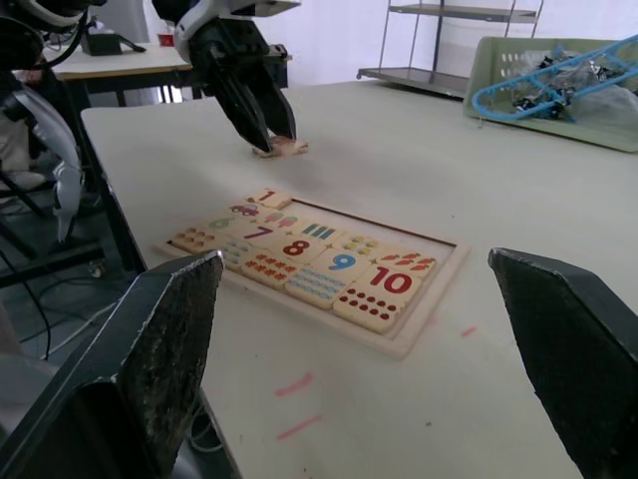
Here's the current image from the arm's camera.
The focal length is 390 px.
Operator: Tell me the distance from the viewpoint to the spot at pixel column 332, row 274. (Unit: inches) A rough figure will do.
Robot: 10 inches or so.
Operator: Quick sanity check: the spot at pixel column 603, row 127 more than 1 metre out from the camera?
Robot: no
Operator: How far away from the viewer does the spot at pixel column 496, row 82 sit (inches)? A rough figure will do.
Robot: 24 inches or so.
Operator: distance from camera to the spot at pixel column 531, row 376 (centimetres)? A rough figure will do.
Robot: It's roughly 8 centimetres from the lens.
